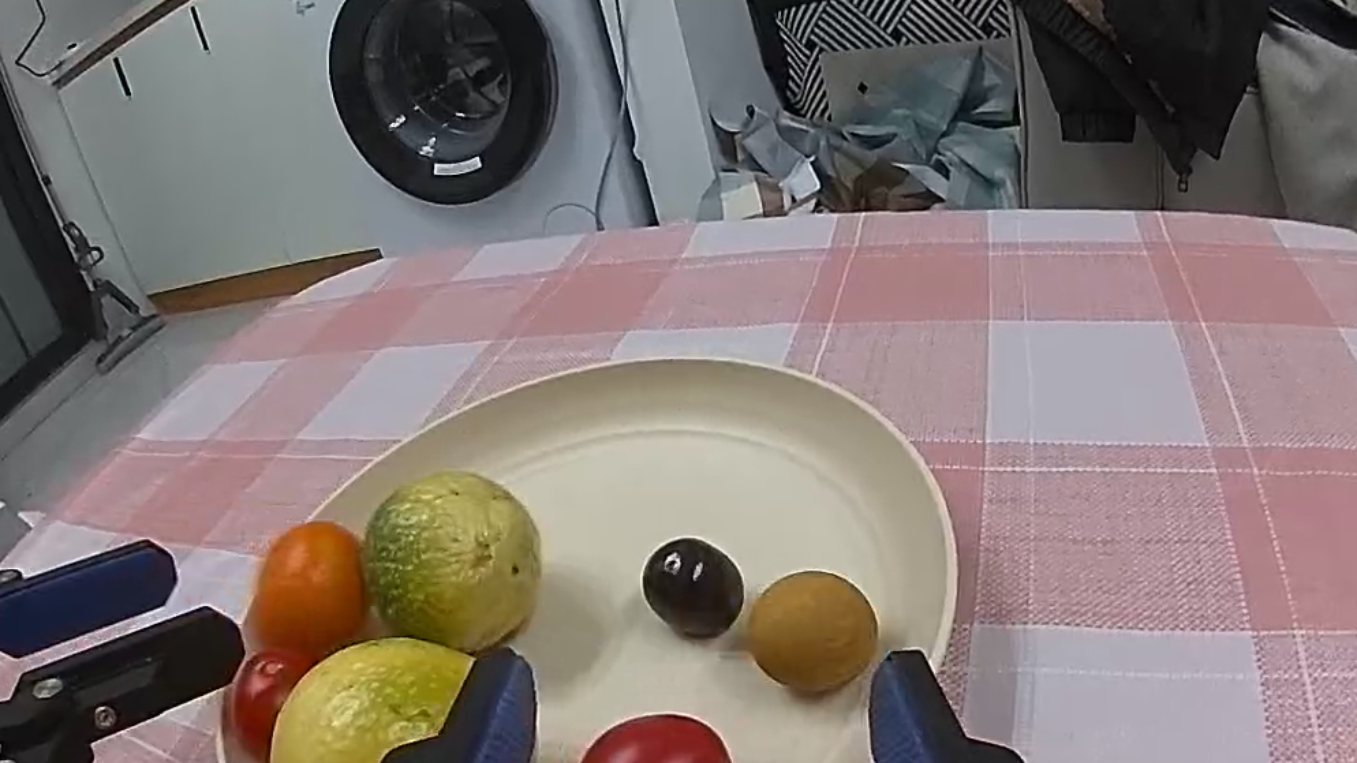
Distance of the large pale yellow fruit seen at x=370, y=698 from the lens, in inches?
Depth: 5.8 inches.
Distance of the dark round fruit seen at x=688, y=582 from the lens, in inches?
Depth: 7.7 inches.
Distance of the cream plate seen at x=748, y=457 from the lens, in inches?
Depth: 9.9 inches.
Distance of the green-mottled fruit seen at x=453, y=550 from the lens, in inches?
Depth: 7.8 inches.
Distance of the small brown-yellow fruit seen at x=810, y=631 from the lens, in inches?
Depth: 6.8 inches.
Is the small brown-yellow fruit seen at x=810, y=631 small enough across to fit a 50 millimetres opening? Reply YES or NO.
YES
